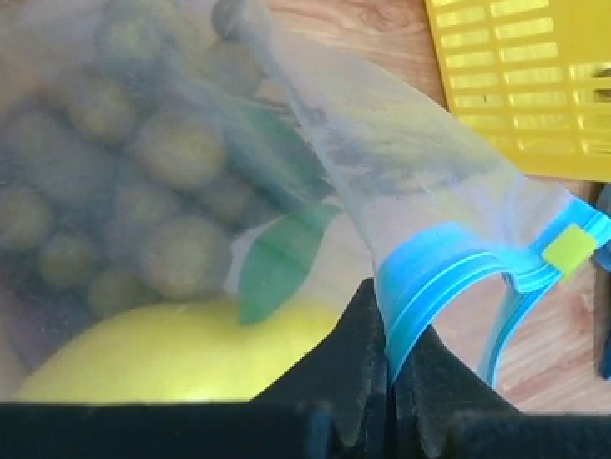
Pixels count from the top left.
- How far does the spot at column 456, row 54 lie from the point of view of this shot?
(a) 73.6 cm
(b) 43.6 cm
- (b) 43.6 cm
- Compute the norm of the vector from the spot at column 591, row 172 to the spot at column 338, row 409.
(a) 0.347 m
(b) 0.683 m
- (a) 0.347 m
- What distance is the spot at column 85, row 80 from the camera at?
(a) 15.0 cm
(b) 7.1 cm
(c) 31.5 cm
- (c) 31.5 cm
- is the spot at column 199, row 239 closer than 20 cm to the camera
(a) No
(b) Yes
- (a) No
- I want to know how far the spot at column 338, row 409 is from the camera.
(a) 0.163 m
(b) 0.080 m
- (b) 0.080 m
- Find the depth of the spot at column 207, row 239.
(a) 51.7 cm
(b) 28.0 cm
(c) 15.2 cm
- (b) 28.0 cm
